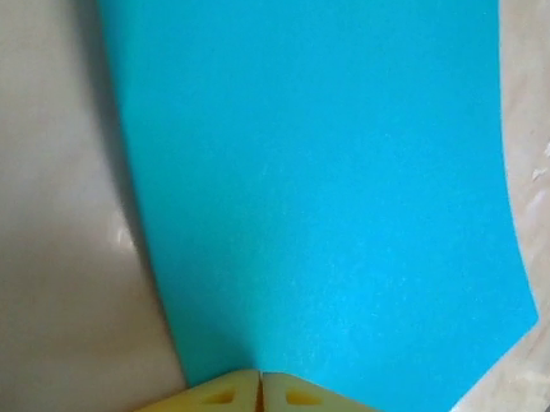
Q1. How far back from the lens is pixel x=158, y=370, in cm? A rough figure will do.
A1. About 8 centimetres from the camera.

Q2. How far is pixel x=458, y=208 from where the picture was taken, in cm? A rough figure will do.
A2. I'd say 13 centimetres.

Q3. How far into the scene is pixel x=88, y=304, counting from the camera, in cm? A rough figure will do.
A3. It's roughly 7 centimetres from the lens.

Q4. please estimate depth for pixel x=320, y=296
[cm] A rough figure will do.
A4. Close to 10 centimetres.

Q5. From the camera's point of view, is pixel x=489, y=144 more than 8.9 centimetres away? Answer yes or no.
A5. Yes.

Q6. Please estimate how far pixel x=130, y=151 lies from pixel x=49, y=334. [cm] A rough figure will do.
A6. Roughly 3 centimetres in a straight line.

